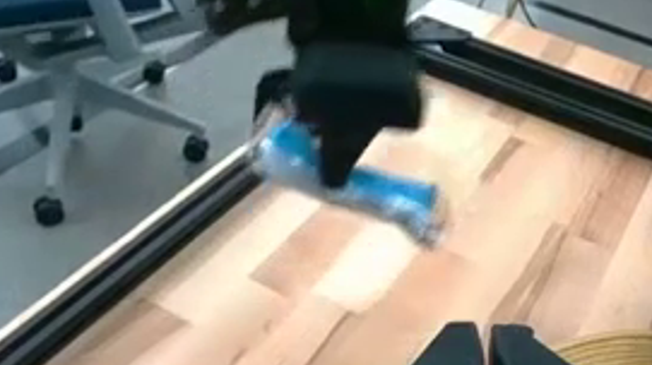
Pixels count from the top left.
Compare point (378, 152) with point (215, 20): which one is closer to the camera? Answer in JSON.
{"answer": "point (215, 20)"}
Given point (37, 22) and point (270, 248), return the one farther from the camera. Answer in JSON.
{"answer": "point (37, 22)"}
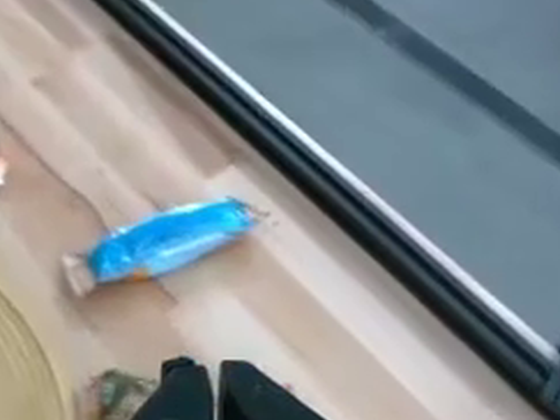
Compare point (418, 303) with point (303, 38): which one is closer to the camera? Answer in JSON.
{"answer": "point (418, 303)"}
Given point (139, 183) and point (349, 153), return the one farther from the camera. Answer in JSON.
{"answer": "point (349, 153)"}
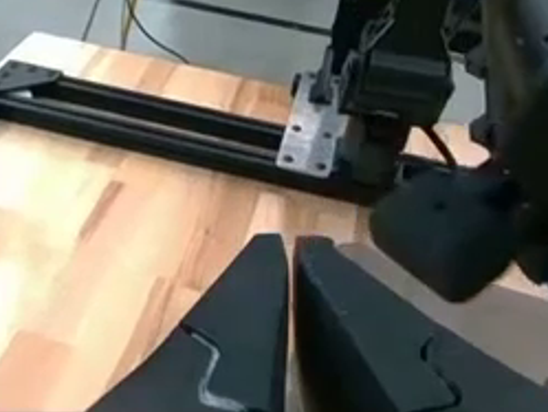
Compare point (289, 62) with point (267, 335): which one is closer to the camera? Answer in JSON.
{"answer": "point (267, 335)"}
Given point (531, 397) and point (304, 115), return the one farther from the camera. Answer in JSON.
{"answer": "point (304, 115)"}
